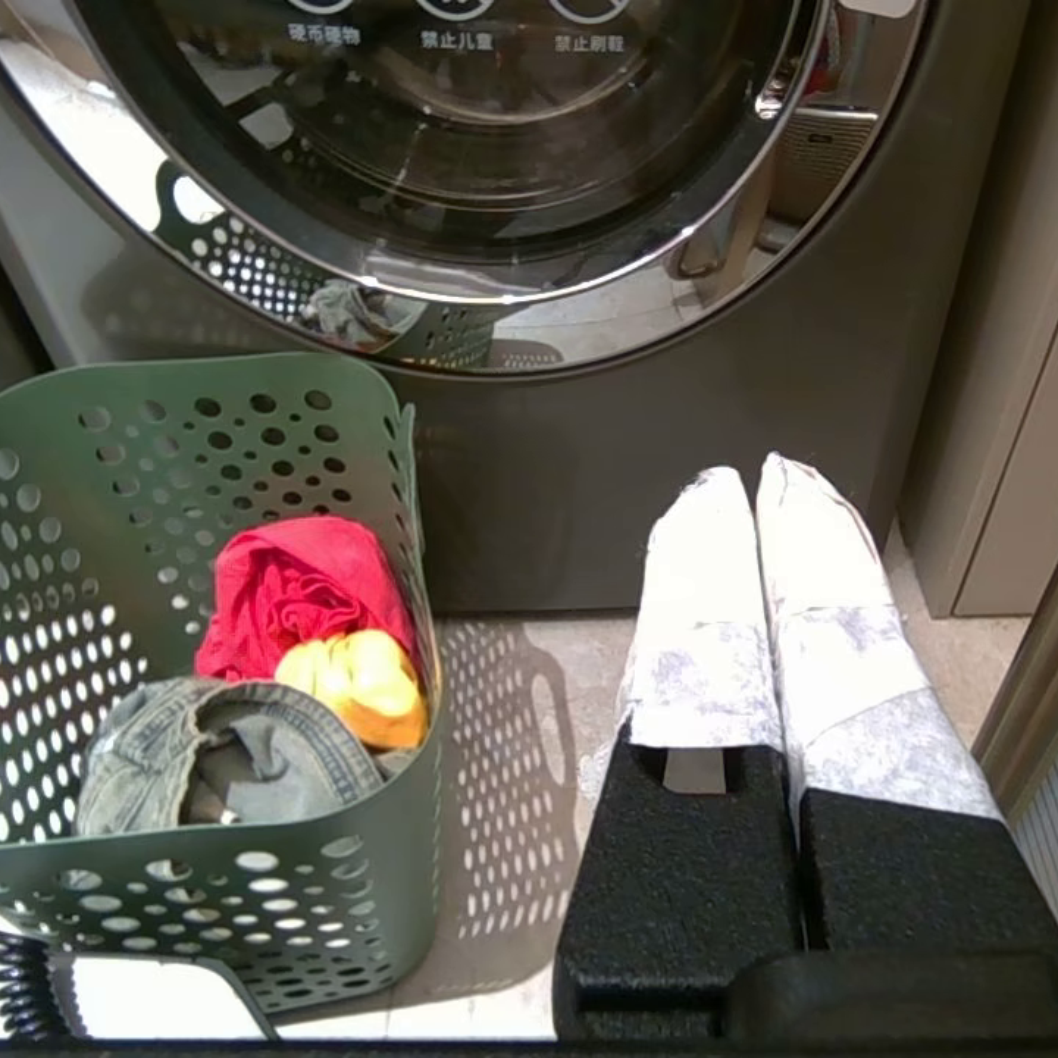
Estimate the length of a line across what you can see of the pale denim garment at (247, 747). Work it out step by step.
True size ≈ 17.8 cm
Opposite edges: (85, 759), (358, 740)
Size in the image = √((358 − 85)² + (759 − 740)²) = 274 px
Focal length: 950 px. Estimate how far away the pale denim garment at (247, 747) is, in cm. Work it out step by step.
Distance from the camera = focal length × true size / size in the image = 950 × 17.8 / 274 = 61.7 cm
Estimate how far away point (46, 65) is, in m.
0.516
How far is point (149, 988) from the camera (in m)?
0.414
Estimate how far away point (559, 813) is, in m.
0.754
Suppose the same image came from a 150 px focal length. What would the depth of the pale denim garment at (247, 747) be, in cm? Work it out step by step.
Distance from the camera = focal length × true size / size in the image = 150 × 17.8 / 274 = 9.7 cm
